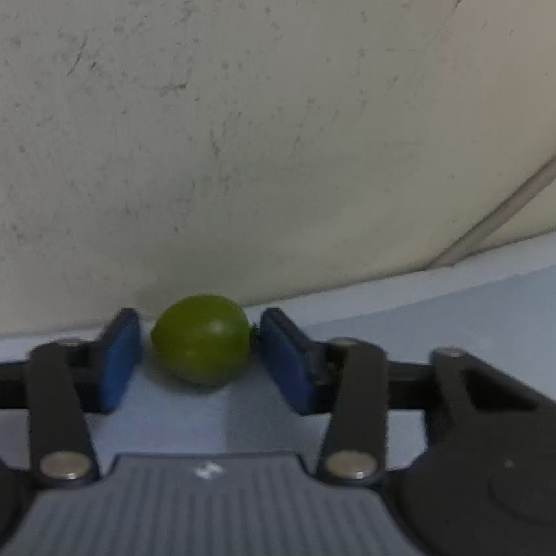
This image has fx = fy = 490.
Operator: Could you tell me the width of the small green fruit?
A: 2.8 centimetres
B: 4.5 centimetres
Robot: A
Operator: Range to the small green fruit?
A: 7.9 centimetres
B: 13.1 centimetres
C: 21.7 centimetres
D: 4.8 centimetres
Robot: B
